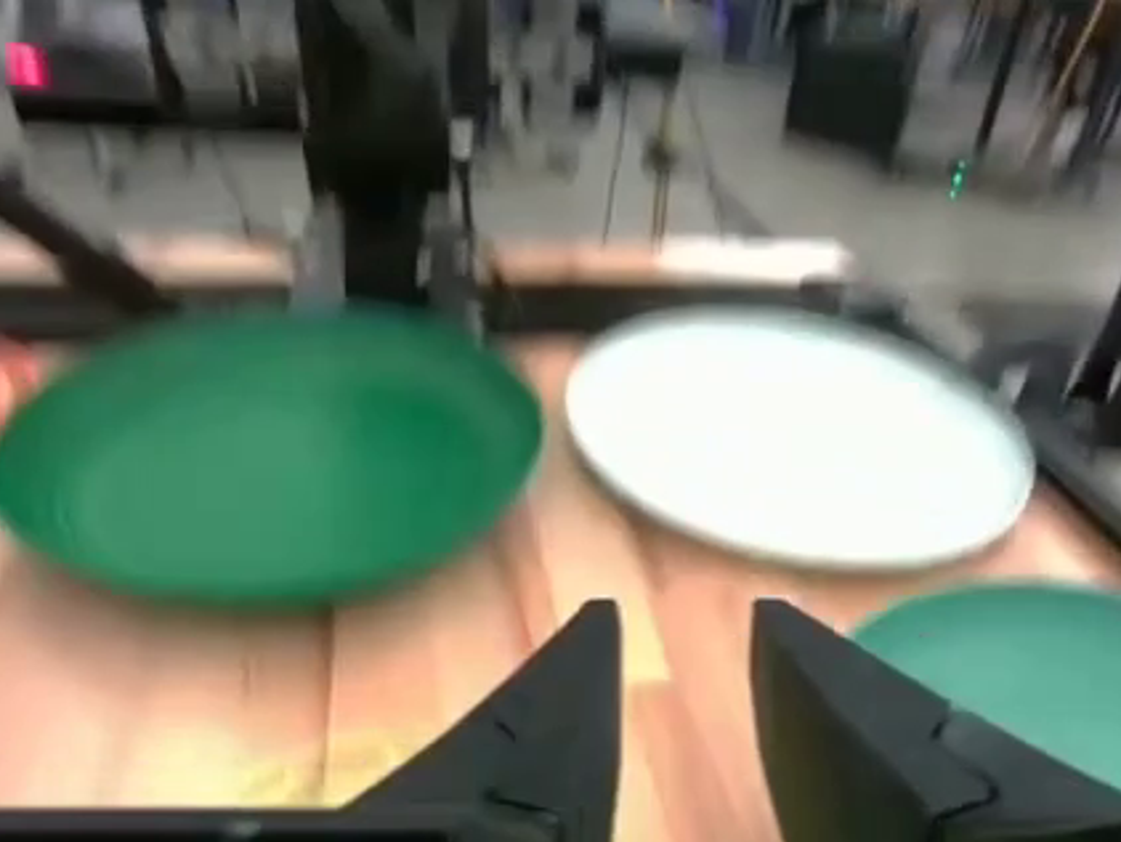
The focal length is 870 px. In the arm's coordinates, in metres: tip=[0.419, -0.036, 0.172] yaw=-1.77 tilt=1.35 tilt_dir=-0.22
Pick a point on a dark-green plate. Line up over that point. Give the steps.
Dark-green plate: at (264, 452)
Where the gripper would land: below the image
Offset right in the image ≈ -0.175 m
Offset up in the image ≈ 0.292 m
Image right, in the arm's axes = (cos(yaw), sin(yaw)) = (cos(-1.77), sin(-1.77)) = (-0.198, -0.980)
Image up, in the arm's axes = (-sin(yaw), cos(yaw)) = (0.980, -0.198)
Move = offset right × image right + offset up × image up = -0.175 × (-0.198, -0.980) + 0.292 × (0.980, -0.198) = (0.321, 0.114) m
New position = tip + move = (0.419, -0.036) + (0.321, 0.114) = (0.740, 0.078) m
Length of the move = √(0.321² + 0.114²) = 0.341 m
Lined up before moving (within 0.02 m)? 0.341 ≥ 0.02, so no
